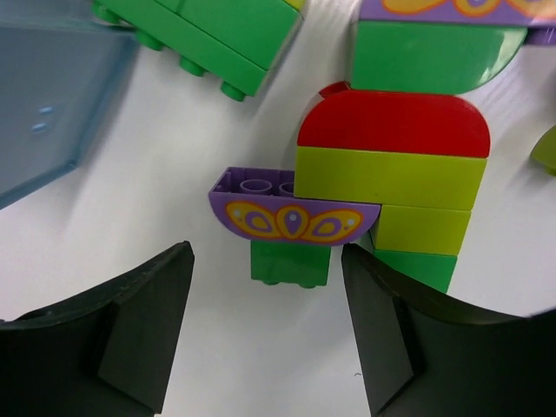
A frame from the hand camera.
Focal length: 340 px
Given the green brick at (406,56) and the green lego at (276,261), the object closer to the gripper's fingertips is the green lego.
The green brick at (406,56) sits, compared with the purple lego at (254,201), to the right in the photo.
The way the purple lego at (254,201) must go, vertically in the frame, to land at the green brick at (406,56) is up.
